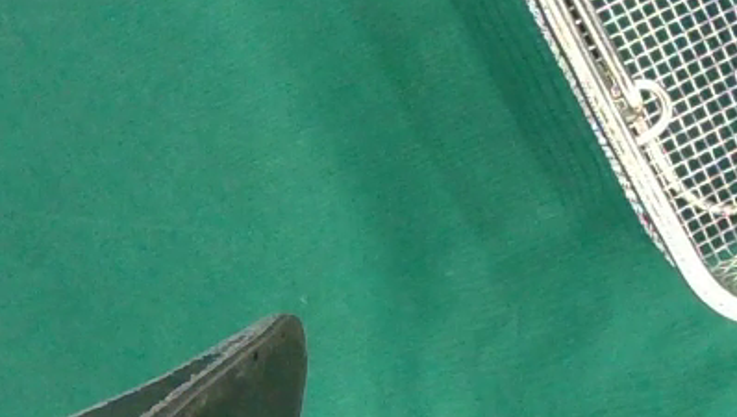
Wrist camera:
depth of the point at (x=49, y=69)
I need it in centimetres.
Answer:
30.3 cm.
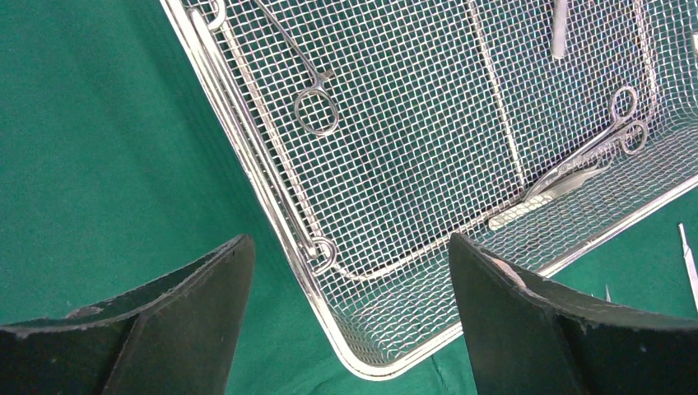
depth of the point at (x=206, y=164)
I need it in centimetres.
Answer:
19.9 cm.
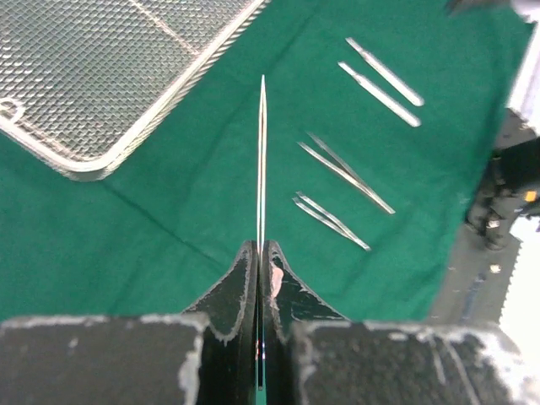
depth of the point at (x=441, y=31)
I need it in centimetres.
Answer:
50.8 cm.
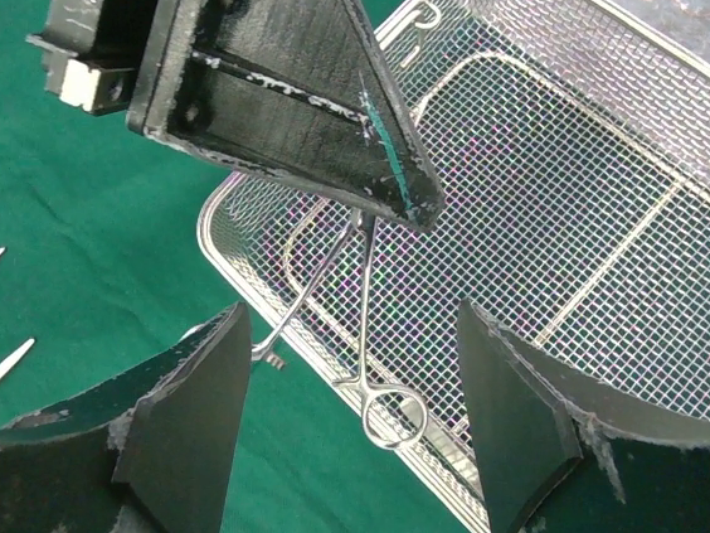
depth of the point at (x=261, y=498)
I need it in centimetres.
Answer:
31.7 cm.
